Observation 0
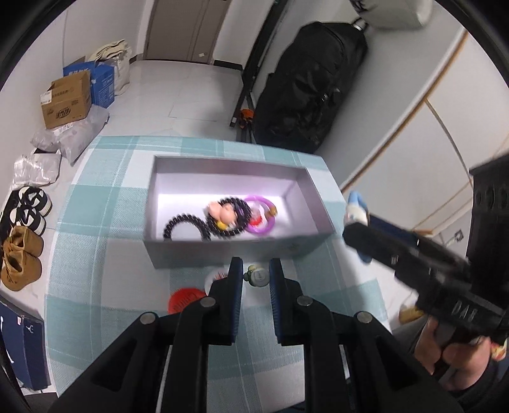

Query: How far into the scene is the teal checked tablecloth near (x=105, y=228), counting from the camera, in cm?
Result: approximately 17 cm
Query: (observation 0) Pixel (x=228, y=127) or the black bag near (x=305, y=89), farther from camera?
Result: pixel (x=228, y=127)
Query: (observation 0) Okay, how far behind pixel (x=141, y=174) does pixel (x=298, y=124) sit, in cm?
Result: approximately 22 cm
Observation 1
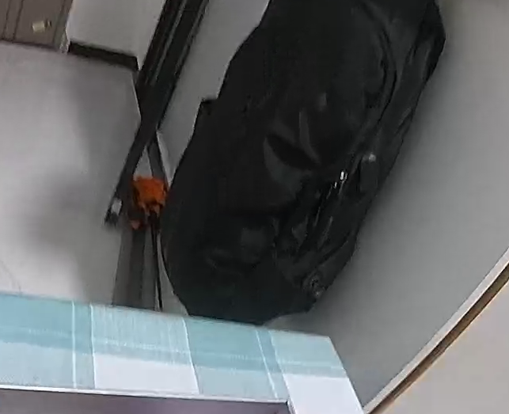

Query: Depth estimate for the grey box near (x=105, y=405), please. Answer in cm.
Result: approximately 20 cm
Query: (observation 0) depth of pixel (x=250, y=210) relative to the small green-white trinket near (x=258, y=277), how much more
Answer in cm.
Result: approximately 11 cm
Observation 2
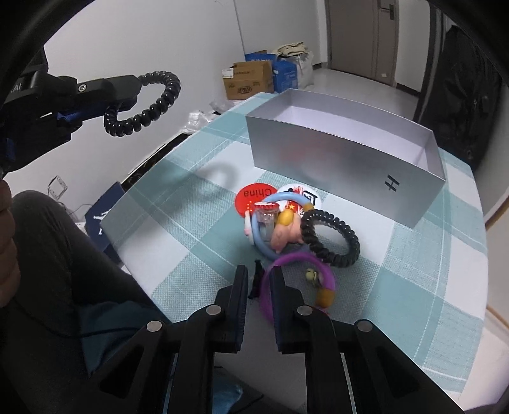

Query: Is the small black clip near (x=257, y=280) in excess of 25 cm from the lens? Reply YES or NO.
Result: NO
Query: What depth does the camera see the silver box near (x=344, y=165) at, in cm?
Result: approximately 15 cm
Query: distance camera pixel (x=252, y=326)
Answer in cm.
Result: approximately 12 cm
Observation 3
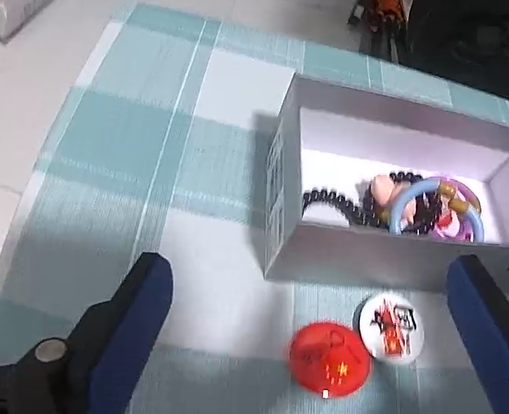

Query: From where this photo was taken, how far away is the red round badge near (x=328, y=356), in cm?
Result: approximately 20 cm
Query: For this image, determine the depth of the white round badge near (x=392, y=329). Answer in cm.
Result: approximately 22 cm
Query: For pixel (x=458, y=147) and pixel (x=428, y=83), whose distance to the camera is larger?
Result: pixel (x=428, y=83)
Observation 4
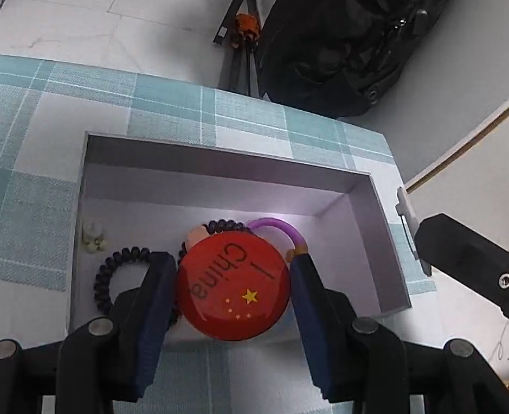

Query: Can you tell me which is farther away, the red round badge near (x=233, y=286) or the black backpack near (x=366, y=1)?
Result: the black backpack
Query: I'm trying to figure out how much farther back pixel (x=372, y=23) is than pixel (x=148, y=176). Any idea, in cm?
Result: approximately 18 cm
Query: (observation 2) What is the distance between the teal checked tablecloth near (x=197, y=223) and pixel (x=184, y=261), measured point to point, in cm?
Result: approximately 4 cm
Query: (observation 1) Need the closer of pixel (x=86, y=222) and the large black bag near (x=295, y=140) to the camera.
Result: the large black bag near (x=295, y=140)
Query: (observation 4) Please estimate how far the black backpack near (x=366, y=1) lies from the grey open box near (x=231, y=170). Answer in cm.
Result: approximately 32 cm
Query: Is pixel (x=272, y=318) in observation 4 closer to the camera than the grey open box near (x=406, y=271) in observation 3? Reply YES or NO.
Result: YES
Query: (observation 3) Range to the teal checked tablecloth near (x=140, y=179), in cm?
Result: approximately 24 cm
